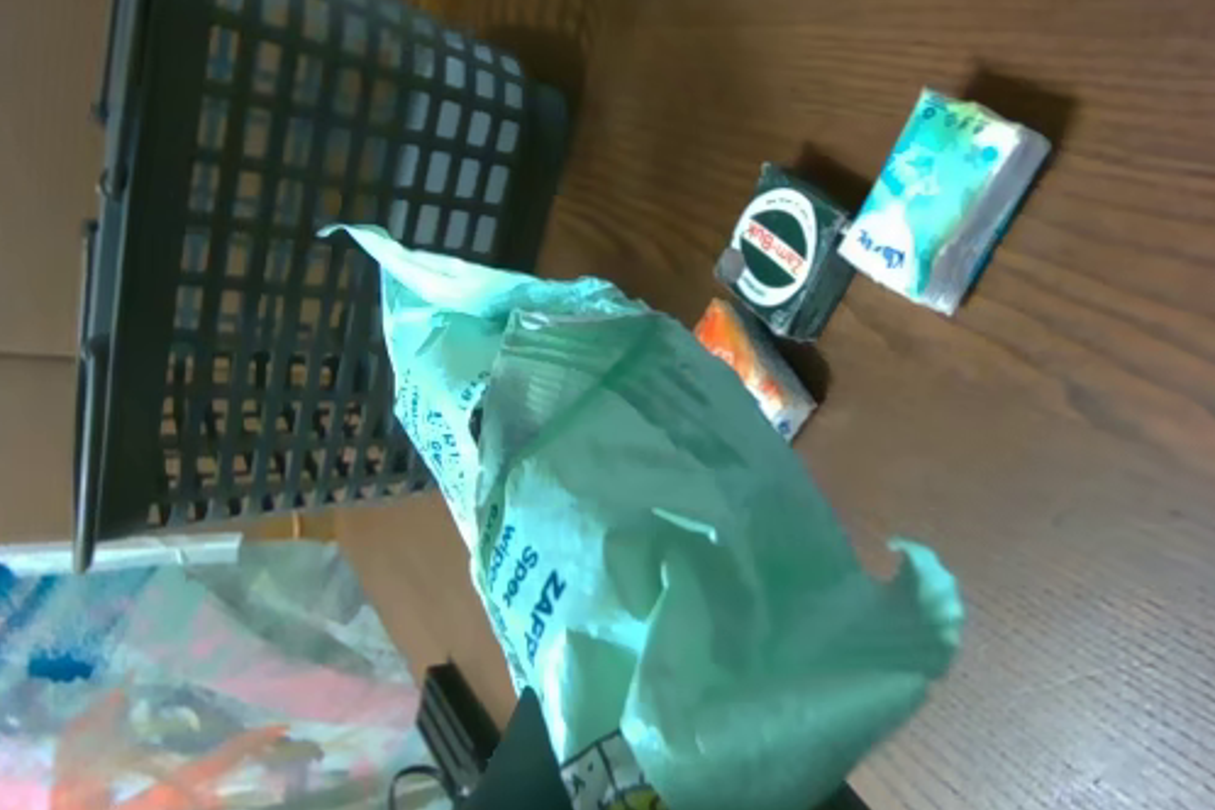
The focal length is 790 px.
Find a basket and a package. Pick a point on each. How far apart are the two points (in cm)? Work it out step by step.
Basket: pixel (303, 111), depth ~ 45.6 cm
Package: pixel (925, 230), depth ~ 30.1 cm
Difference in the image plane ~ 31.8 cm
Depth difference = 45.6 - 30.1 = 15.5 cm
Straight-line distance = sqrt(difference in the image plane**2 + depth difference**2) = sqrt(31.8**2 + 15.5**2) = 35.4 cm
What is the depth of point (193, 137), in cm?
42.4
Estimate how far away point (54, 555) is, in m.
0.809
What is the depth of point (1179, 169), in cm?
26.2
